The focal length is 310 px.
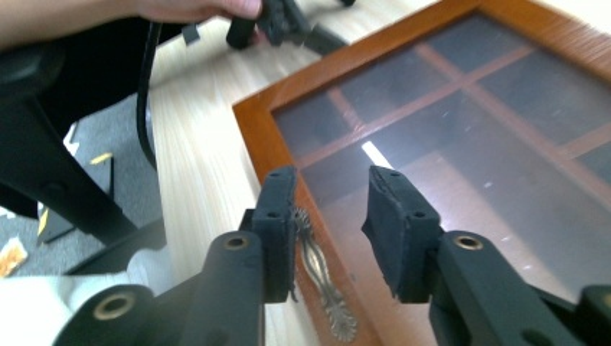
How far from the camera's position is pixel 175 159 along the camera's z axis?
297 mm

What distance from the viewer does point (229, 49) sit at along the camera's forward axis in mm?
377

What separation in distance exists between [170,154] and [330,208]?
18.9 cm

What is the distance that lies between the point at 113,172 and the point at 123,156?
0.091 metres

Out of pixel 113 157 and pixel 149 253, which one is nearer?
pixel 149 253

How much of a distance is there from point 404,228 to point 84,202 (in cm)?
47.0

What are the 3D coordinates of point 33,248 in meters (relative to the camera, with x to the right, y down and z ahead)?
(-1.166, 0.327, 1.337)

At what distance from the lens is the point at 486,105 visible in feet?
0.666

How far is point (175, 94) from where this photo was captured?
358 mm

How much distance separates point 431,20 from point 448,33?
0.057 feet

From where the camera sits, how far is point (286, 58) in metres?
0.336

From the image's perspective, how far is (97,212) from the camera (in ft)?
1.429

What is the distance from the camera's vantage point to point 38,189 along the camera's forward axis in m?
0.380

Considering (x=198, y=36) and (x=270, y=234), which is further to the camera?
(x=198, y=36)

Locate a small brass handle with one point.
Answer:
(322, 270)

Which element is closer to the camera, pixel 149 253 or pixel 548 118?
pixel 548 118

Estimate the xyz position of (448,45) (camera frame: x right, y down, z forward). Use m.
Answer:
(0.106, -0.094, 0.230)

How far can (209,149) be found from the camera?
290 millimetres
